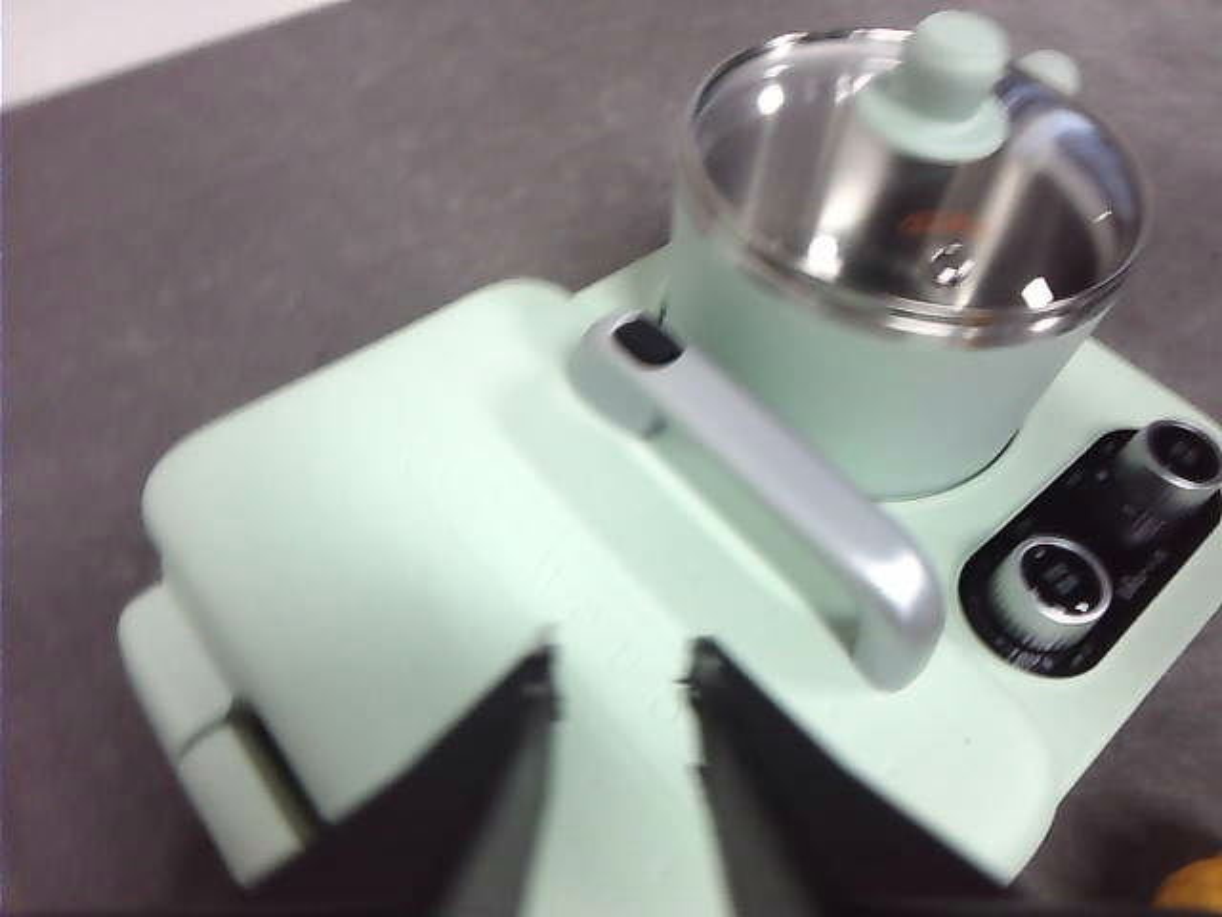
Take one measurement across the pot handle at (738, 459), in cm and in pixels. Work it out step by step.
True size ≈ 13.7 cm
Opposite edges: (599, 321), (931, 651)
Size in pixels = √((931 - 599)² + (651 - 321)²) = 468 px
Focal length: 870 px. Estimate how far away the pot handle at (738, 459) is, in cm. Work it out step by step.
Depth = focal length · true size / size in pixels = 870 · 13.7 / 468 = 25.5 cm
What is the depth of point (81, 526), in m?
0.363
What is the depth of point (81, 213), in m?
0.477
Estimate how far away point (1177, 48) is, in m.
0.654
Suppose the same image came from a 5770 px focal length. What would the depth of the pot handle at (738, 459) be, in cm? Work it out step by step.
Depth = focal length · true size / size in pixels = 5770 · 13.7 / 468 = 168.9 cm
